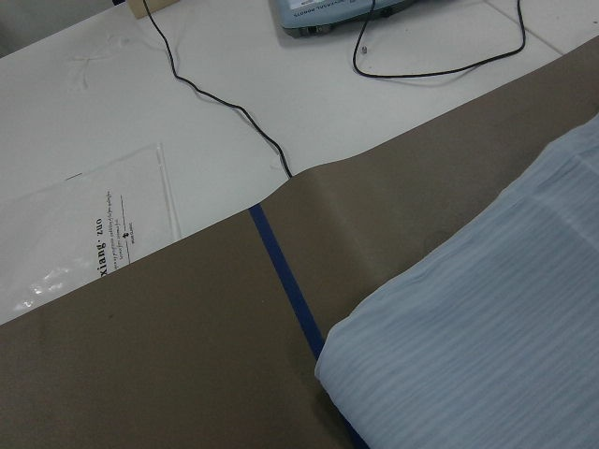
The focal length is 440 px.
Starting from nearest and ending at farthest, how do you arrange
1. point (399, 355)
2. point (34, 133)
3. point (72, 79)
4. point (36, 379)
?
1. point (399, 355)
2. point (36, 379)
3. point (34, 133)
4. point (72, 79)

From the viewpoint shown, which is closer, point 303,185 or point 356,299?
point 356,299

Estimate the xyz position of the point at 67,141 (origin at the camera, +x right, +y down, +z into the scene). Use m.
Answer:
(-0.337, -0.124, 0.631)

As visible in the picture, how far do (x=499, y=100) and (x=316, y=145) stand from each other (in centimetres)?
21.9

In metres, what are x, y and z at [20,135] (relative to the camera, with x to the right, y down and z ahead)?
(-0.430, -0.141, 0.666)

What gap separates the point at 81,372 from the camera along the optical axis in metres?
0.311

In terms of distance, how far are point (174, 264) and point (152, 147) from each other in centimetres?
29.5

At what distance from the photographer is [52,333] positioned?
33.5 cm

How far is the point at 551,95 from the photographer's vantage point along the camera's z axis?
1.159ft

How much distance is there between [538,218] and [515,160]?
0.206 feet

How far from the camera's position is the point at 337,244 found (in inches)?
12.68

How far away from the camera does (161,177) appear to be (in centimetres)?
55.1

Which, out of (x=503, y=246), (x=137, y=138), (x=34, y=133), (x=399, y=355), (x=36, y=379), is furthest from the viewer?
(x=34, y=133)

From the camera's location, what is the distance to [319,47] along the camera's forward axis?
2.046ft

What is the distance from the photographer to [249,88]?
0.610m

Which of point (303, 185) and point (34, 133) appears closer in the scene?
point (303, 185)

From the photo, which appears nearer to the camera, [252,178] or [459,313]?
[459,313]

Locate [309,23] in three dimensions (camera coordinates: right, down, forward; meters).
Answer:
(0.013, -0.289, 0.617)

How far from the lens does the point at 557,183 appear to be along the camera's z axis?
29.4cm

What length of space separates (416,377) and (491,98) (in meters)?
0.245

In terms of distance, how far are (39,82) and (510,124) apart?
74.2 cm

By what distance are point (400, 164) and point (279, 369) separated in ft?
0.603

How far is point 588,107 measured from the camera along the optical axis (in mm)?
341
